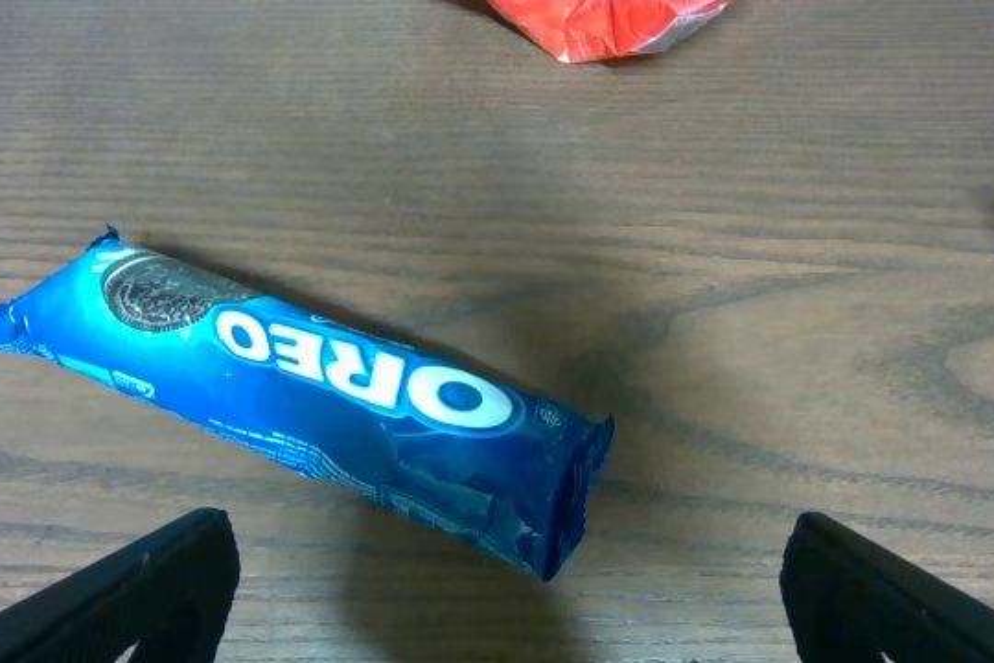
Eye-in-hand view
**fingertips—the red packet at x=588, y=30 distance?
a: 13.3in
b: 3.3in
c: 8.4in
d: 5.3in**
c

**My fingers vs the blue Oreo packet at x=466, y=452: how far apart, left to right?**
left: 0.4in

**Along the approach axis, how far is the blue Oreo packet at x=466, y=452 ahead of the jaws?
a: 0.8in
b: 0.5in
c: 2.2in
d: 1.4in**
c

